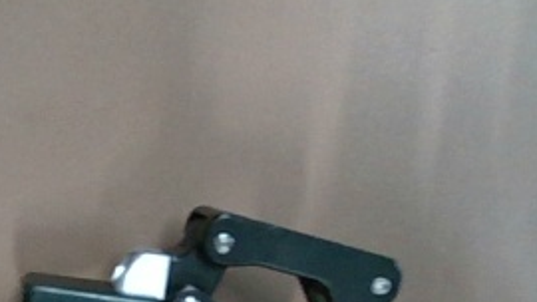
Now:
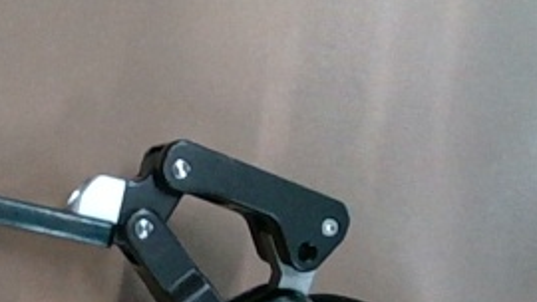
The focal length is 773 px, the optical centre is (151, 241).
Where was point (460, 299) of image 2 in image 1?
out of view
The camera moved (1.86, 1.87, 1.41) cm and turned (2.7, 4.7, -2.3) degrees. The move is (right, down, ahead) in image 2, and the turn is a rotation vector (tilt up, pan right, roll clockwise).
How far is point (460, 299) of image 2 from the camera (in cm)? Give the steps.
Match in image 1: out of view, so can't triangulate
Depth ≈ 37.2 cm
